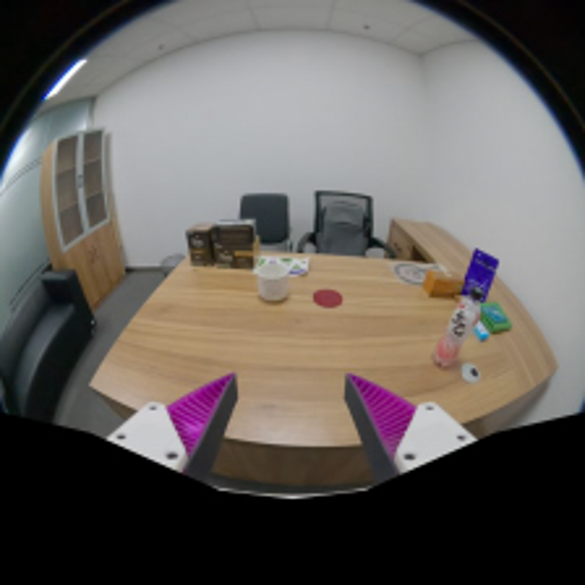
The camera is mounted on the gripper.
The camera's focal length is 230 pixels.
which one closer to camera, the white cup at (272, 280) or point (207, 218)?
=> white cup at (272, 280)
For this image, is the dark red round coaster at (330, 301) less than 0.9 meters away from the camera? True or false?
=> True
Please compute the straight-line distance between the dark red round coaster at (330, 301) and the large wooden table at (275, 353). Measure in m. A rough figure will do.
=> 0.25
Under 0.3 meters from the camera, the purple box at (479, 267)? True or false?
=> False
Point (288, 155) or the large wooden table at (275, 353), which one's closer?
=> large wooden table at (275, 353)
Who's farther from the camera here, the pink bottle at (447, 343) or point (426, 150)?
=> point (426, 150)
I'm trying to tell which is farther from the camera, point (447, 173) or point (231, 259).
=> point (447, 173)
